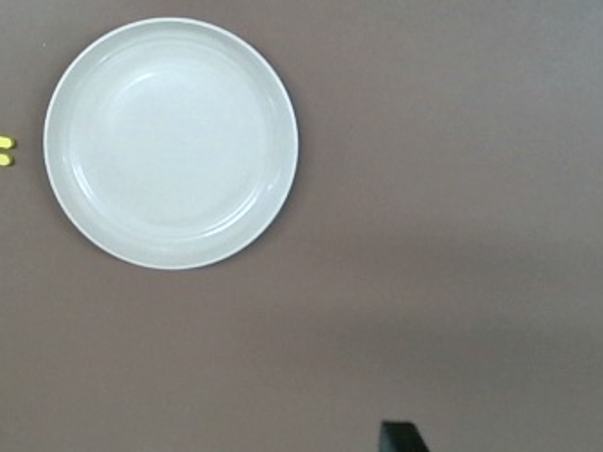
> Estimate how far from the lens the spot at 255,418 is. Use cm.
approx. 62.0cm
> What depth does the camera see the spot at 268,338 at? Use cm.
approx. 60.4cm
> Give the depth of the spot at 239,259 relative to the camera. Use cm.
approx. 58.5cm
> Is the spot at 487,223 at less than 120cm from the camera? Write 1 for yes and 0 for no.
1
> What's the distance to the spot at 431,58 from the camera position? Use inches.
approx. 22.3in
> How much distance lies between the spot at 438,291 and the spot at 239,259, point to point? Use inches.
approx. 6.8in
